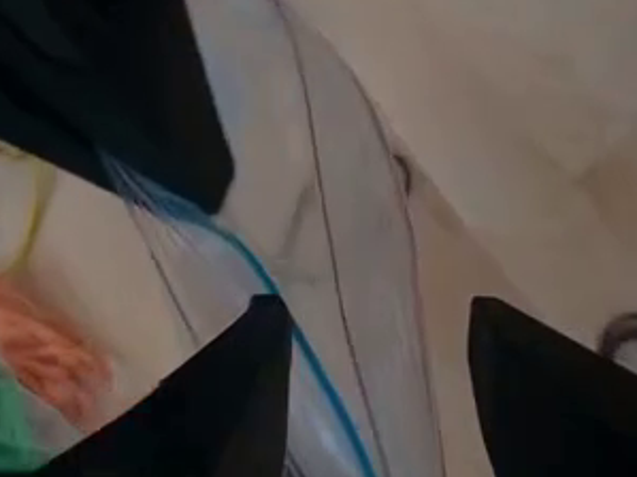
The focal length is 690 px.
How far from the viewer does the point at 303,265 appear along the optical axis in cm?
31.3

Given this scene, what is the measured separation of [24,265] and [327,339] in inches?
8.15

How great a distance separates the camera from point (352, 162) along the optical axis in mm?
300

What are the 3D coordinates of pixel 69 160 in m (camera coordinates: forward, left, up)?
(0.100, 0.036, 0.011)

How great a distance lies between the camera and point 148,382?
1.178 feet

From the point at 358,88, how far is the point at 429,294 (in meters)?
0.094

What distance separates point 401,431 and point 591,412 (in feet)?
0.747

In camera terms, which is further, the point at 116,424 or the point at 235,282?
the point at 235,282

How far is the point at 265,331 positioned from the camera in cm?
9.1

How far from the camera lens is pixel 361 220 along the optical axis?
11.75 inches

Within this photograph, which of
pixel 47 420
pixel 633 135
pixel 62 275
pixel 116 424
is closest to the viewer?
pixel 116 424

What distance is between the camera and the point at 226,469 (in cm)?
6.3

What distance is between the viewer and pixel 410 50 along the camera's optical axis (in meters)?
0.287

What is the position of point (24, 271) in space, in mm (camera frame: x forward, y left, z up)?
(409, 173, -19)

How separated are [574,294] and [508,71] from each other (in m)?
0.089

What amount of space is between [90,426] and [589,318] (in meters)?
0.261

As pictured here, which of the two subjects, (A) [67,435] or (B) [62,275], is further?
(B) [62,275]

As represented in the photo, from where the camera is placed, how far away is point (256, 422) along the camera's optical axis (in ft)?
0.246

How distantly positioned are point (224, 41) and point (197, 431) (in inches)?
11.70

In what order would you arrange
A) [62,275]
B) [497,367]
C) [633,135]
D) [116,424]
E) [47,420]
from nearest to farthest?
[116,424]
[497,367]
[633,135]
[47,420]
[62,275]

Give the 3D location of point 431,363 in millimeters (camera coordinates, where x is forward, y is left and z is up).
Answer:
(282, -46, -50)

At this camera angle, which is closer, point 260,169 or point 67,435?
point 260,169

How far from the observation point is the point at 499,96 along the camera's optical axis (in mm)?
268
